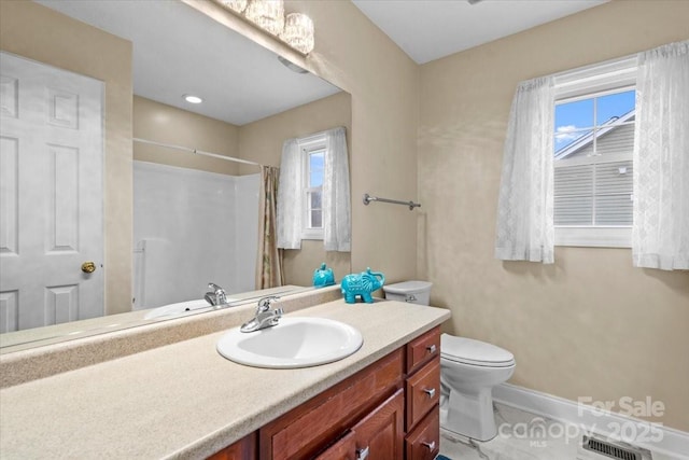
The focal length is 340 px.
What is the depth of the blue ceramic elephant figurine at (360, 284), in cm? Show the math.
Edge pixels: (340, 285), (383, 285)
True span ≈ 22.4 cm
Span in pixels = 383 - 340 = 43 px
Distance = focal length × true span / span in pixels = 340 × 22.4 / 43 = 177.1 cm
